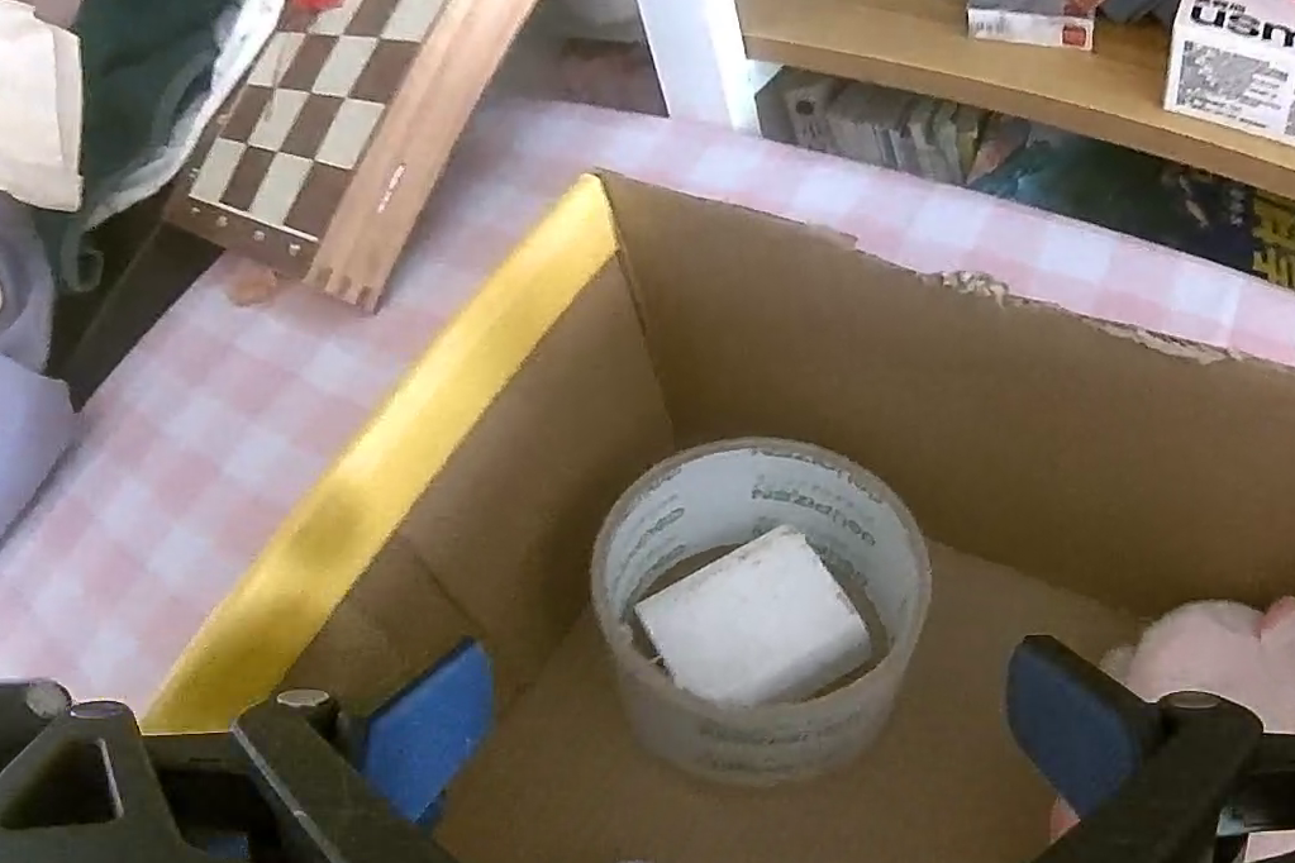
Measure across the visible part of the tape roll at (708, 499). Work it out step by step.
Physical size ≈ 9.0 cm
Opposite edges: (718, 443), (820, 773)
Size in the image = √((820 - 718)² + (773 - 443)²) = 345 px
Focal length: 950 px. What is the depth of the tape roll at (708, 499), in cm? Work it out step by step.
Depth = focal length × physical size / size in the image = 950 × 9.0 / 345 = 24.8 cm
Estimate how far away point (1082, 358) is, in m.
0.19
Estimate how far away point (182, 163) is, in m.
0.41
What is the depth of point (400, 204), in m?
0.38
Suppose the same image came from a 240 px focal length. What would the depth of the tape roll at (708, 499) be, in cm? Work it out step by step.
Depth = focal length × physical size / size in the image = 240 × 9.0 / 345 = 6.3 cm
